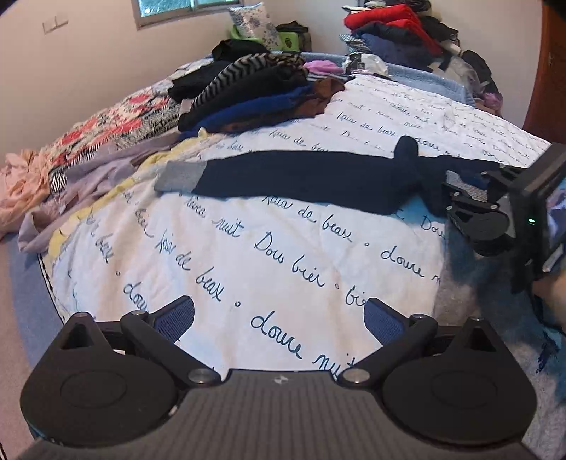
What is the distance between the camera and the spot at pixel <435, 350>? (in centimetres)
Its depth is about 7.5cm.
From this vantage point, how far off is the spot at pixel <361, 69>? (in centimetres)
Approximately 84.1cm.
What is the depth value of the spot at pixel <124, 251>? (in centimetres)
I'd estimate 26.0cm.
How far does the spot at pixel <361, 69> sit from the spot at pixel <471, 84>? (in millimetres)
Somewhere around 1303mm.
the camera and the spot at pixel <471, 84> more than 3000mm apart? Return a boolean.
false
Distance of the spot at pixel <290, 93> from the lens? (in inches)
Roughly 17.6in from the viewpoint.
